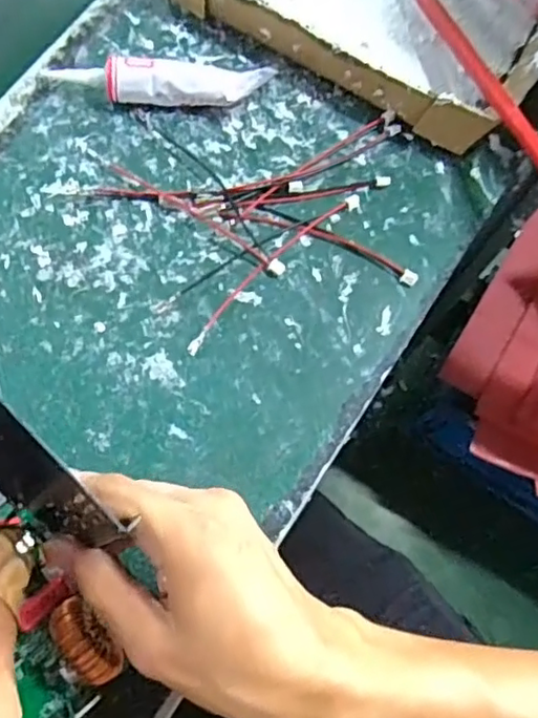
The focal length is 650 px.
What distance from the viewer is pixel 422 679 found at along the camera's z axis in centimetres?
26.4

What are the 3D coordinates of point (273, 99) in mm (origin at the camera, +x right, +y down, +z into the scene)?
(2, -163, 408)

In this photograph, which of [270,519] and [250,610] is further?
[270,519]

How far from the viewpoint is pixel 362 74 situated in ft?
1.274

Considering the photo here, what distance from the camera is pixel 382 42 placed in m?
0.422

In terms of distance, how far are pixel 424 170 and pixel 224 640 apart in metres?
0.296

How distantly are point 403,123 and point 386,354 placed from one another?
150 mm

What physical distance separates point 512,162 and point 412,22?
0.380 ft

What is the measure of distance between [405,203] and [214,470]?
0.196 m

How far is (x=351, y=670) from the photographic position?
10.09 inches

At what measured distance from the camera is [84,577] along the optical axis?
0.839 ft

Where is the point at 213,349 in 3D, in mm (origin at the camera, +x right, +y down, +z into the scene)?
(-31, -6, 358)

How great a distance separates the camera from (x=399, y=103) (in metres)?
0.396

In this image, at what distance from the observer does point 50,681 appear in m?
0.306

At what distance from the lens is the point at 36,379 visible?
347mm

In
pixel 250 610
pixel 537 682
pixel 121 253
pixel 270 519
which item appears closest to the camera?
pixel 250 610

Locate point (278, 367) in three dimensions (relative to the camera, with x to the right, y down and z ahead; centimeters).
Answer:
(0.5, 0.5, 35.9)

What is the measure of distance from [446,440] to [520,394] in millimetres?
277

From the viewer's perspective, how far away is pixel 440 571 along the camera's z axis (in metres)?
1.063

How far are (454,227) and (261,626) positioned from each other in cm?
25.8

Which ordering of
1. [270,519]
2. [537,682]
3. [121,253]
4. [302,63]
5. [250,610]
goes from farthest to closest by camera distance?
1. [302,63]
2. [121,253]
3. [270,519]
4. [537,682]
5. [250,610]

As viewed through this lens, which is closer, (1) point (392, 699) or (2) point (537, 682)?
(1) point (392, 699)
